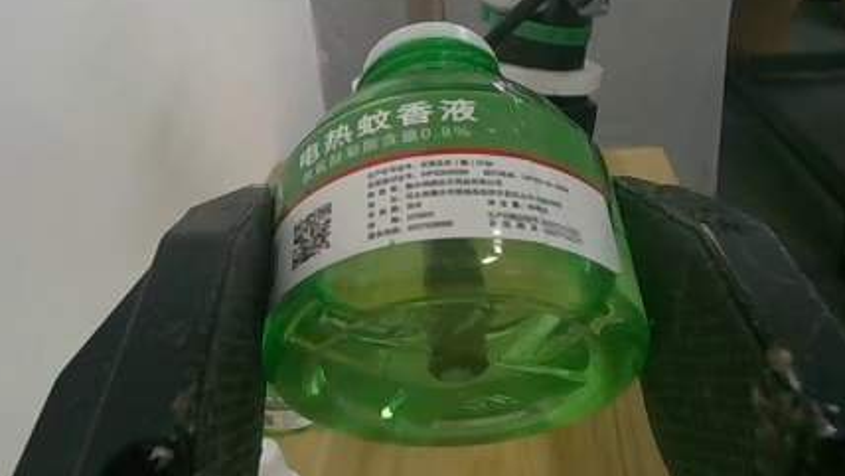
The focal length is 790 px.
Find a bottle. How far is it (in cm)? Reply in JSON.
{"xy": [455, 303], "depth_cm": 7.2}
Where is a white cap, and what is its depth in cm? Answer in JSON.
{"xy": [425, 30], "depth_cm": 11.1}
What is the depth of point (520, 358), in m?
0.080
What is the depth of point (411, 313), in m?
0.074
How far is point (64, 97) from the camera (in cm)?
32.1
